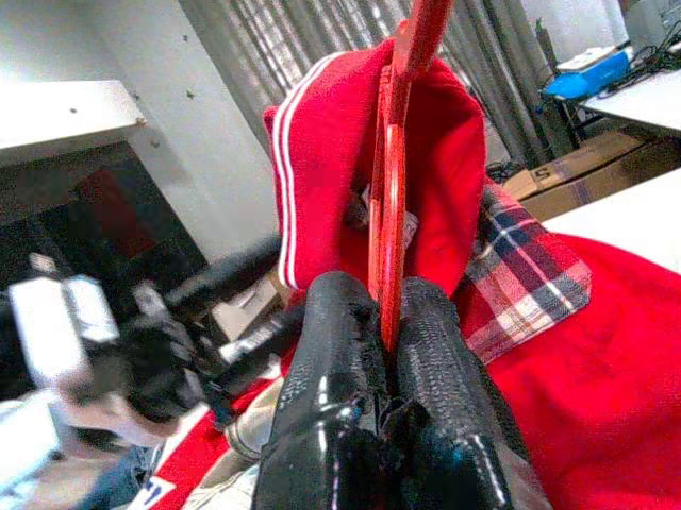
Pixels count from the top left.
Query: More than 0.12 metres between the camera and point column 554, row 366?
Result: yes
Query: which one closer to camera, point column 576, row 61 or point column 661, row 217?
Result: Looks like point column 661, row 217.
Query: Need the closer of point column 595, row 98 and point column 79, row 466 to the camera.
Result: Point column 79, row 466 is closest.
